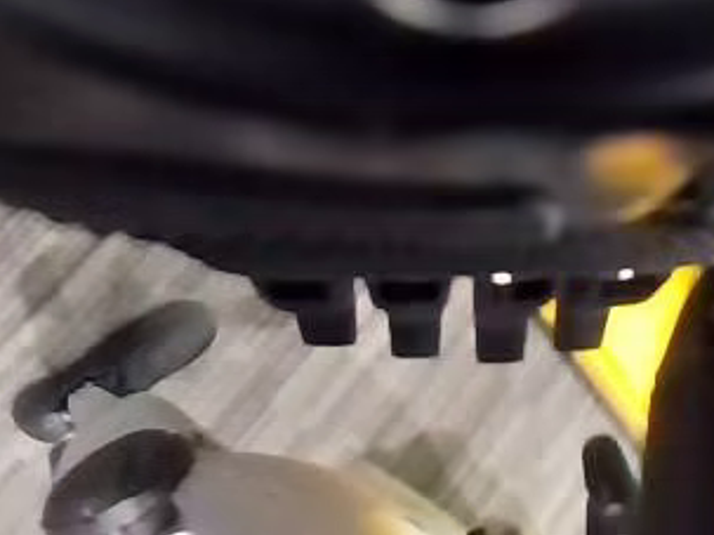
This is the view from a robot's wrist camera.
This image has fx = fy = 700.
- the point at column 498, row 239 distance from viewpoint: 0.072 meters
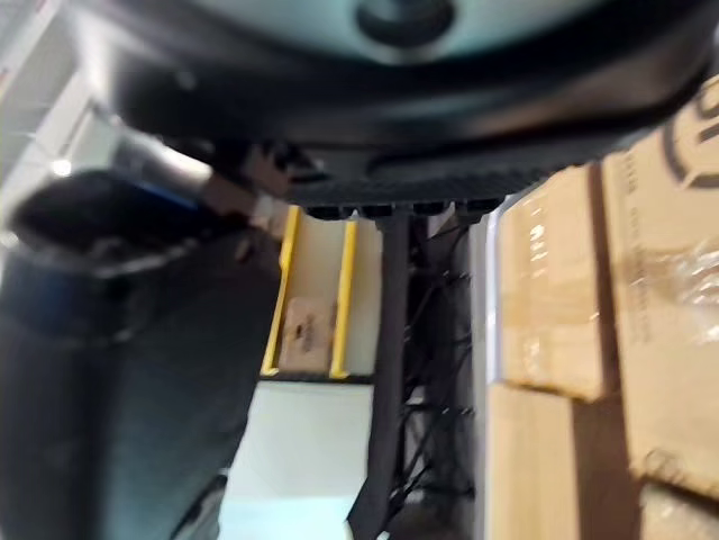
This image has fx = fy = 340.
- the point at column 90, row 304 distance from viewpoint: 0.082 meters
